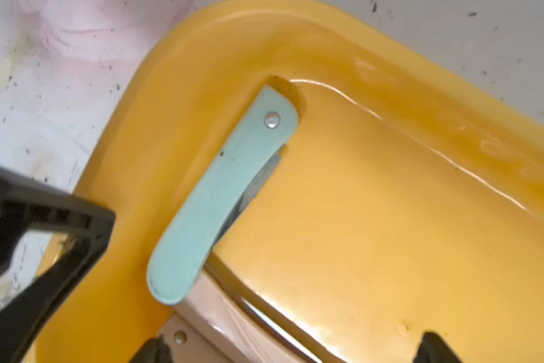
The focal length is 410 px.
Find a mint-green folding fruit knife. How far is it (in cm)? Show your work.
Position in the image: (215, 198)
Endpoints: (153, 296), (287, 98)
Span in the image = sqrt((287 - 153)^2 + (296 - 98)^2) = 239 px
Physical span ≈ 9.9 cm
Distance from the camera = focal length * physical span / span in the image = 410 * 9.9 / 239 = 17.0 cm
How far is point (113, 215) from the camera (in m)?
0.14
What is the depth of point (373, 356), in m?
0.17
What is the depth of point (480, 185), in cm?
16.5
